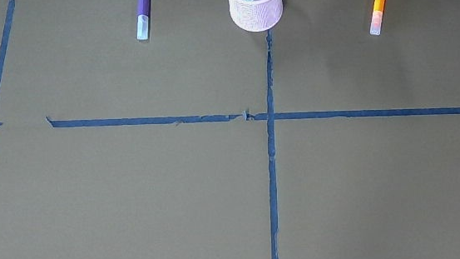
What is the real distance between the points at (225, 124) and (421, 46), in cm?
32.1
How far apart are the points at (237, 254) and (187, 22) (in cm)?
35.1
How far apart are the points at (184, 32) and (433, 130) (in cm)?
40.4
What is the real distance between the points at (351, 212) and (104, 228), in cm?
33.0
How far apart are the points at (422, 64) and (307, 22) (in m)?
0.19
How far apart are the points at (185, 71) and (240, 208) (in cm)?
22.0
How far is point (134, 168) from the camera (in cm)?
79.5
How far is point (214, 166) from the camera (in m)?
0.80
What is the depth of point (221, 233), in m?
0.77
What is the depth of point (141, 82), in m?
0.85
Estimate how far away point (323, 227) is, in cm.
77.7
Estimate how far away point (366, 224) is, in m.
0.78
